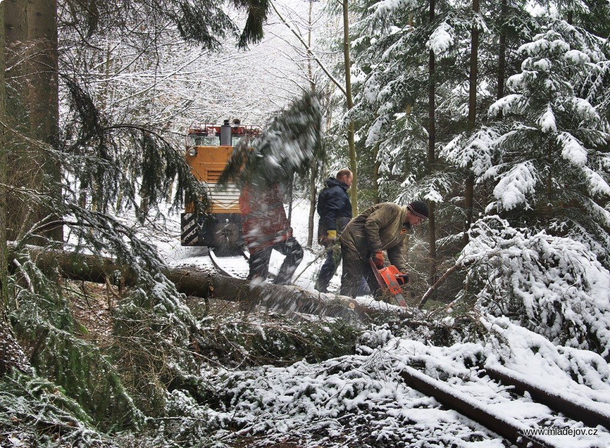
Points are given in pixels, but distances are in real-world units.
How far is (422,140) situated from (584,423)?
7.98 meters

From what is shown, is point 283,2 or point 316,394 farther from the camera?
point 283,2

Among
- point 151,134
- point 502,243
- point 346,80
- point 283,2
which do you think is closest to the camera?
point 502,243

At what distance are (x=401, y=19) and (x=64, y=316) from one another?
9607 millimetres

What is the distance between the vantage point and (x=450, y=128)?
10.4m

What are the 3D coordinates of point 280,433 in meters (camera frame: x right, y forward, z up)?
(-0.15, 2.95, -1.28)

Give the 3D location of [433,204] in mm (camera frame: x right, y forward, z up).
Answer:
(2516, 9383, 389)

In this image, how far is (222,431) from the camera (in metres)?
2.99

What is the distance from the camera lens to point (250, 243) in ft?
19.3

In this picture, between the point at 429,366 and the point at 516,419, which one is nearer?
the point at 516,419

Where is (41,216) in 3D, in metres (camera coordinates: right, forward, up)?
(-2.14, 3.90, 0.06)

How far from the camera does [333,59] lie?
14.2 metres

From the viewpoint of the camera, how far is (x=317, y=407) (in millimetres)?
3211

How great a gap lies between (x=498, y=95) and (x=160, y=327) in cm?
860

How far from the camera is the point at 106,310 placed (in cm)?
412

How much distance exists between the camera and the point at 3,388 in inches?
89.0

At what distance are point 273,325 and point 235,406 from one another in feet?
3.14

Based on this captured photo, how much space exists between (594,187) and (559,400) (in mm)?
5619

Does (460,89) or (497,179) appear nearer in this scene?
(497,179)

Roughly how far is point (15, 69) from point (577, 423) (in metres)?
5.13

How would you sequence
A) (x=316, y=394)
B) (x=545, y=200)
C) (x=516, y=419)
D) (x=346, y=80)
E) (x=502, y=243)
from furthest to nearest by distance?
1. (x=346, y=80)
2. (x=545, y=200)
3. (x=502, y=243)
4. (x=316, y=394)
5. (x=516, y=419)

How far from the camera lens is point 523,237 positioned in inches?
178

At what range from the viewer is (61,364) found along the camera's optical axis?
2.57 m
